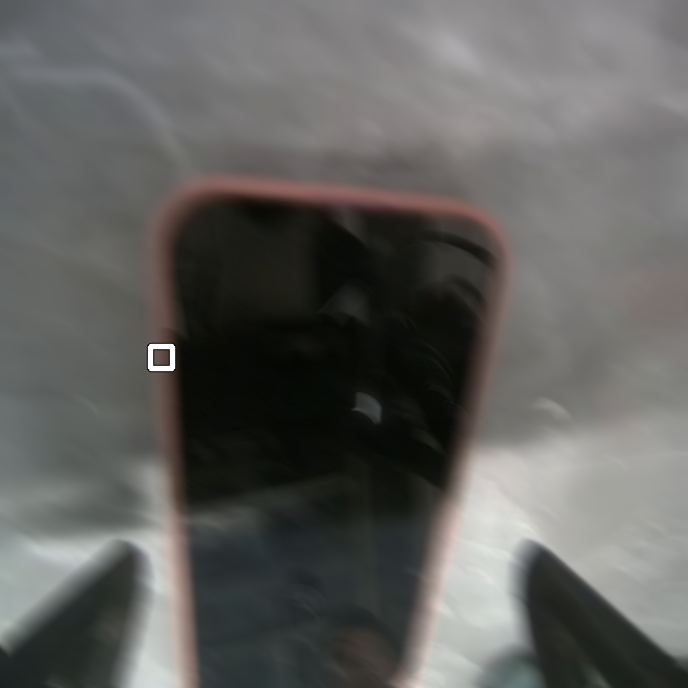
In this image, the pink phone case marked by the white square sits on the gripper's left.
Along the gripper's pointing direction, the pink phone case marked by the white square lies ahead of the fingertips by 0.019 meters.
